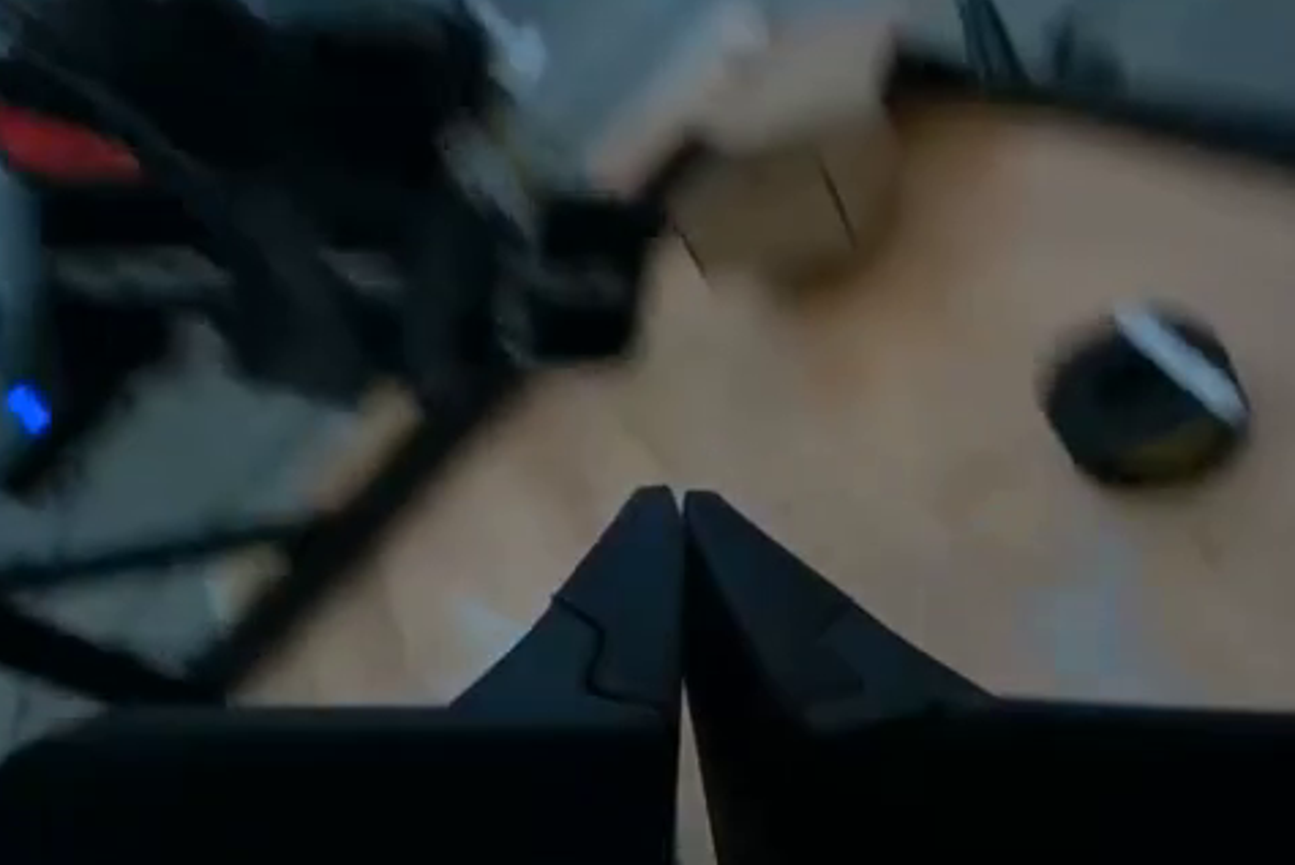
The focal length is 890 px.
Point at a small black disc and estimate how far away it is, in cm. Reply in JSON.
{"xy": [1143, 394], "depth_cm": 34.3}
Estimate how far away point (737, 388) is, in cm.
54.0
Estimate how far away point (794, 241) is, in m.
0.51
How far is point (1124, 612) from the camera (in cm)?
33.5
